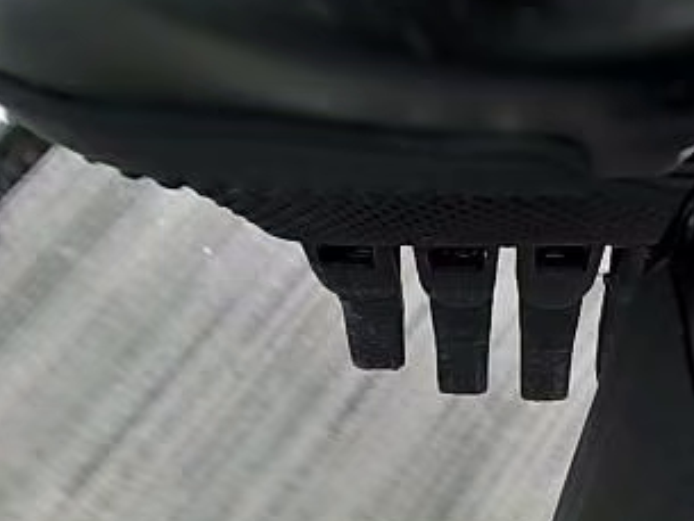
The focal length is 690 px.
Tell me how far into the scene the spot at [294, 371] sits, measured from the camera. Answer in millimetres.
About 587mm.
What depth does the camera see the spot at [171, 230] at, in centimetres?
About 63.1cm.
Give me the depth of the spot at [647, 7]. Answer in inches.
About 1.8in.
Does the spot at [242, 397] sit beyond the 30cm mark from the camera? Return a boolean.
True
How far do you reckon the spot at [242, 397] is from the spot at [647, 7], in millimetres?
About 561mm.
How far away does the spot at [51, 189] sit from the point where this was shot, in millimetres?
About 646mm.
